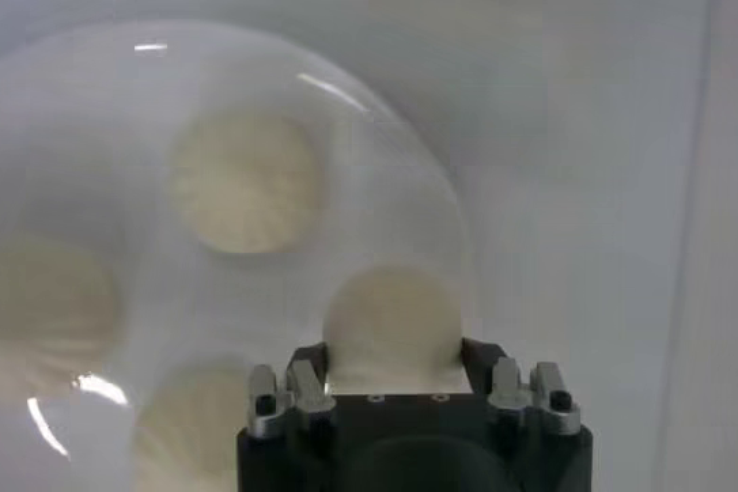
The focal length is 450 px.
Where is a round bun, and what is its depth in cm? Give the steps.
Position in the image: (245, 166)
Edge pixels: (171, 182), (322, 182)
Size in pixels = 322 - 171 = 151 px
Real size ≈ 8.3 cm
Distance = focal length × real size / size in pixels = 450 × 8.3 / 151 = 24.7 cm
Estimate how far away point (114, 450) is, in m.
0.236
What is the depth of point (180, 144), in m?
0.240
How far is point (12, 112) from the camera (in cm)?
20.8
